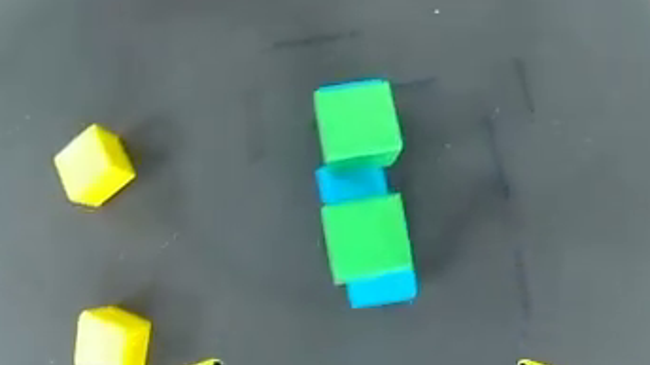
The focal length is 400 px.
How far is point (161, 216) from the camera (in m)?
0.194
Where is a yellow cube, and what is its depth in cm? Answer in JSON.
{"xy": [93, 165], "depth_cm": 16.2}
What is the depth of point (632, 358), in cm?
22.3
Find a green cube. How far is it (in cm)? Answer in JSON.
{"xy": [365, 231], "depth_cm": 15.0}
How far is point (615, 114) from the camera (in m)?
0.233
